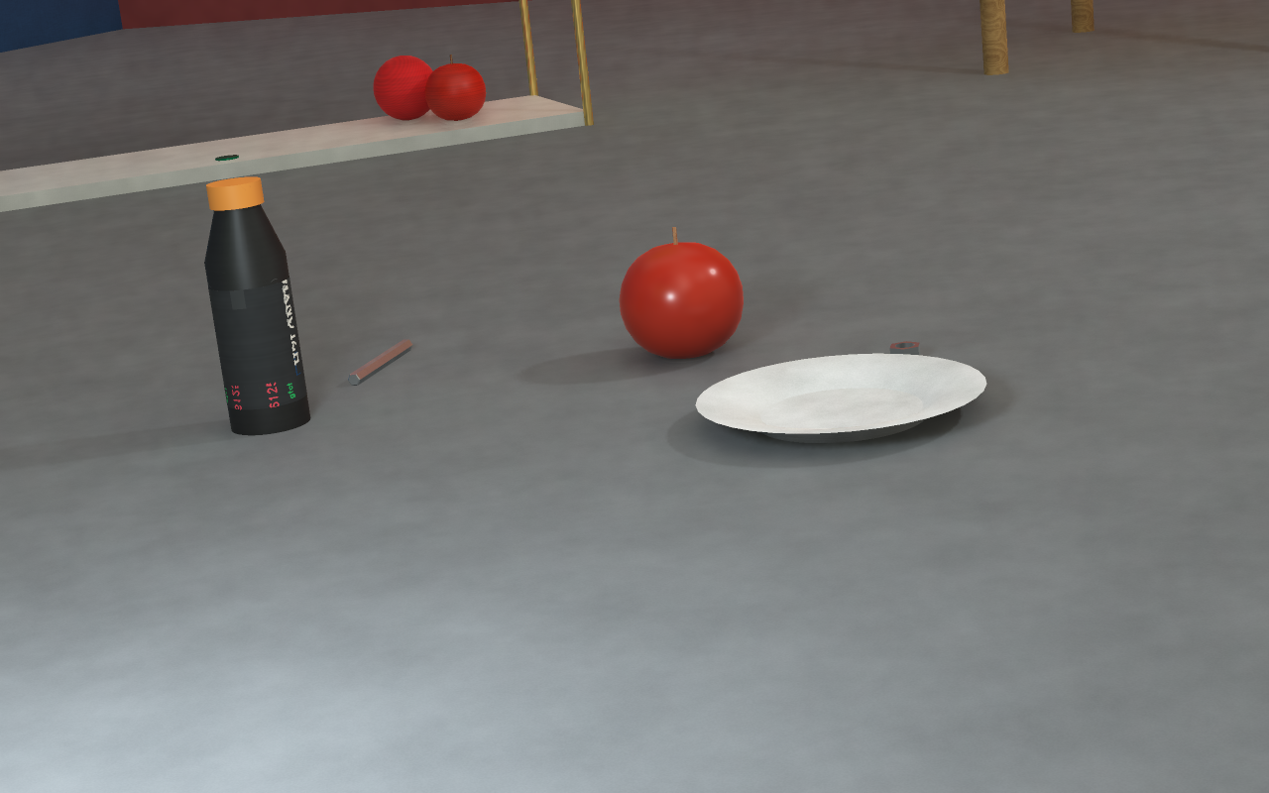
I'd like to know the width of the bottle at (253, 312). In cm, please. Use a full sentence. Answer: The true width of the bottle at (253, 312) is 4 cm.
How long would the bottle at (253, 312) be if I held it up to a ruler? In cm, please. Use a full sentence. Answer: End to end, the bottle at (253, 312) spans about 14 cm.
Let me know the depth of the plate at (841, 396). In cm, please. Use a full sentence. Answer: Relative to the camera, the plate at (841, 396) sits at a depth of 109 cm.
